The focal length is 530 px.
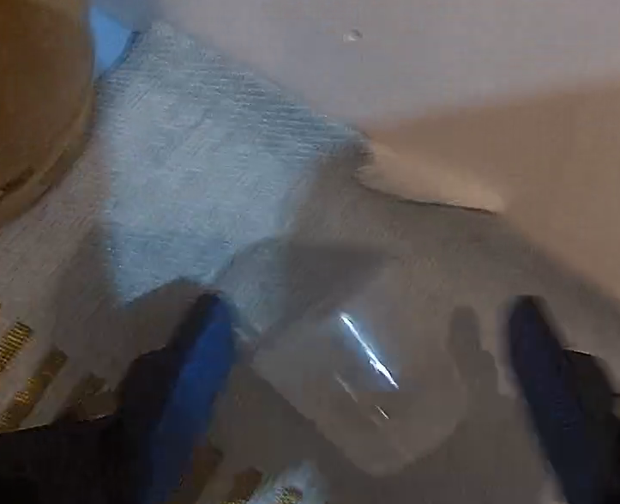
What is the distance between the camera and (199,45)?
141 mm

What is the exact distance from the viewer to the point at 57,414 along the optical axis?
0.10 metres

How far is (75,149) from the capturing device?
12.6 centimetres

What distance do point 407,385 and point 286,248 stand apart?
0.153 ft

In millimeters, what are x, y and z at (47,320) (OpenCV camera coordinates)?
(-61, 18, 112)

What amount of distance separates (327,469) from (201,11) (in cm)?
12.2

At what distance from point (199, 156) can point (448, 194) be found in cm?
6.9

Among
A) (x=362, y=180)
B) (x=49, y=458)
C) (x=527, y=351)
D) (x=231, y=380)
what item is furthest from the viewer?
(x=362, y=180)

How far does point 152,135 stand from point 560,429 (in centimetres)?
11.9

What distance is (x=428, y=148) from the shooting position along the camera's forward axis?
13.5 cm

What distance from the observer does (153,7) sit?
0.14 metres

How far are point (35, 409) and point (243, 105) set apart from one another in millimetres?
97

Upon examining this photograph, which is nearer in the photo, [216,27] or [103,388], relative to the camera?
[103,388]

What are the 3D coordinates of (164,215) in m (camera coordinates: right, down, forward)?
(-0.037, -0.009, 0.130)

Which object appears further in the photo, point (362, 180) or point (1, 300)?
point (362, 180)

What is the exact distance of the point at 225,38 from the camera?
0.444 ft

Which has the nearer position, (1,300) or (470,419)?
(1,300)

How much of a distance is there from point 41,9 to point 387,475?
0.421 ft

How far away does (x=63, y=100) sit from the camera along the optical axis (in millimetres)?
112

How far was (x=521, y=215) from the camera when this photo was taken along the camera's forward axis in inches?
5.44

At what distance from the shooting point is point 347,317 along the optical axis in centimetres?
13.3

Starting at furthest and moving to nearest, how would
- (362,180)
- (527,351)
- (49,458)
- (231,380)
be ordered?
(362,180)
(231,380)
(527,351)
(49,458)

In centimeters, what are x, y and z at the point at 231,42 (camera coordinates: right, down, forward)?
(-2.3, -5.7, 13.6)
